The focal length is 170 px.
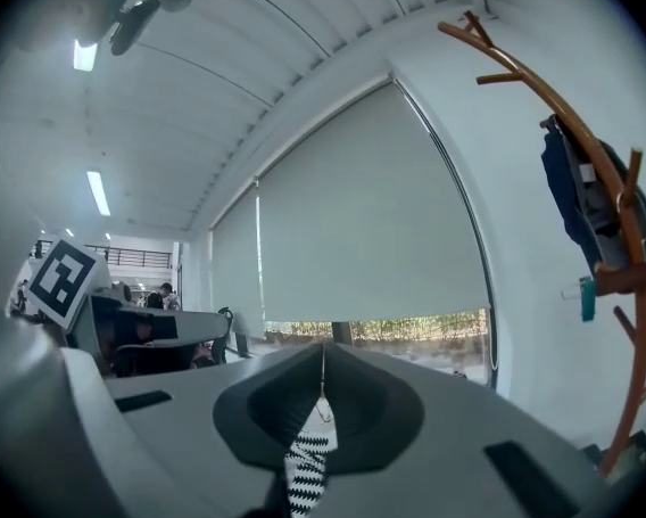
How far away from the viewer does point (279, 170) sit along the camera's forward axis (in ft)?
5.321

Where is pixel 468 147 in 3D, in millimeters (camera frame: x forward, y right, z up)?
(517, 606, 469)

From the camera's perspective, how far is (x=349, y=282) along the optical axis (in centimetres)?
103.4

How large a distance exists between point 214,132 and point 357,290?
7.030ft

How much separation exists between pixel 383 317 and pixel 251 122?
2153 millimetres

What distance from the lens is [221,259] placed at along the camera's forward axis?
2.410m

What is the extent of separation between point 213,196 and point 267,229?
1387mm

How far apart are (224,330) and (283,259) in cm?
133.1

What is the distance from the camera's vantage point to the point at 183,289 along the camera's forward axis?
10.883ft

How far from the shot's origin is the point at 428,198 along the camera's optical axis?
790 mm

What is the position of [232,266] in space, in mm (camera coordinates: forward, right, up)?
(2109, -1191, -103)

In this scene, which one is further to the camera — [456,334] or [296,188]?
[296,188]

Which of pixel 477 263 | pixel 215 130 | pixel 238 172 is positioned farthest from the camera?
pixel 238 172

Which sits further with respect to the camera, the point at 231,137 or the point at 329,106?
the point at 231,137

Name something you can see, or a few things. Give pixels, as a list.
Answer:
- zigzag garment (306, 469)

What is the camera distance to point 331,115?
121.8cm

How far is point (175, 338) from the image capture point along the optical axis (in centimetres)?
10.6

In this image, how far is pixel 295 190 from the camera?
1424mm
